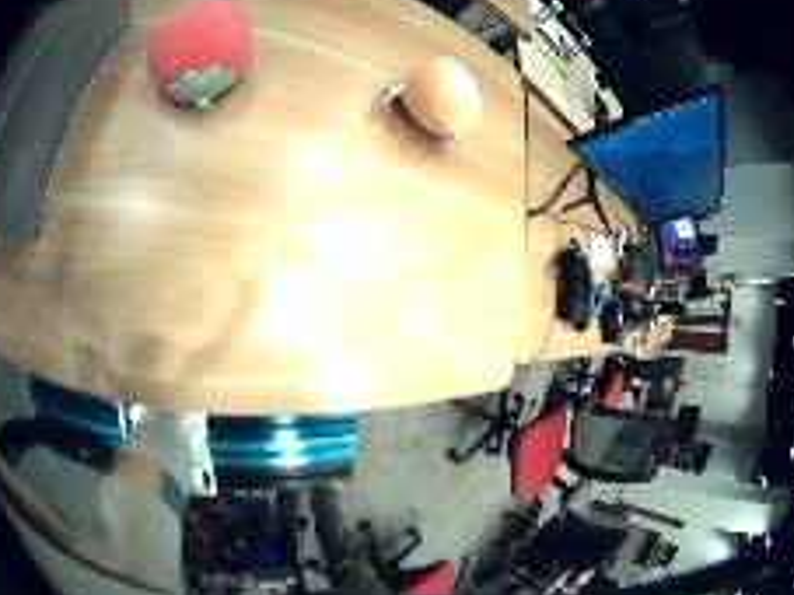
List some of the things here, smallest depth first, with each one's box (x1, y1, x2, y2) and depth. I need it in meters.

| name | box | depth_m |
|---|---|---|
| orange ball | [402, 56, 483, 136] | 0.291 |
| red office chair | [511, 402, 570, 497] | 0.987 |
| black office chair | [563, 406, 675, 483] | 1.078 |
| black office chair | [448, 388, 525, 462] | 1.268 |
| red office chair | [591, 357, 633, 410] | 1.621 |

